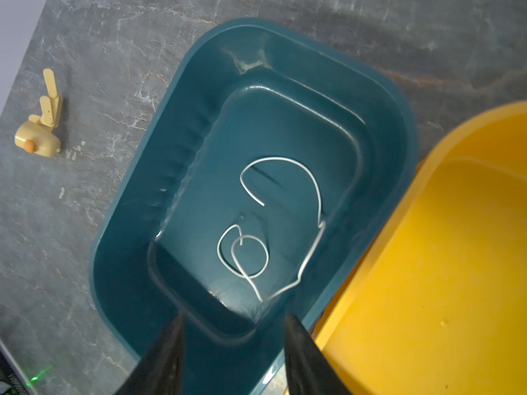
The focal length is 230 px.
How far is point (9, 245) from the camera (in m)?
0.330
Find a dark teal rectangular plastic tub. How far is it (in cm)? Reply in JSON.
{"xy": [267, 94], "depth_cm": 20.6}
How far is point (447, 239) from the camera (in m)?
0.168
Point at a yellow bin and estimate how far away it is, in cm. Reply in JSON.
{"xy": [437, 333], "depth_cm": 16.9}
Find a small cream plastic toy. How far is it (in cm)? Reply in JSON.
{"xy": [37, 140], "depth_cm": 27.0}
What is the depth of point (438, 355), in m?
0.169
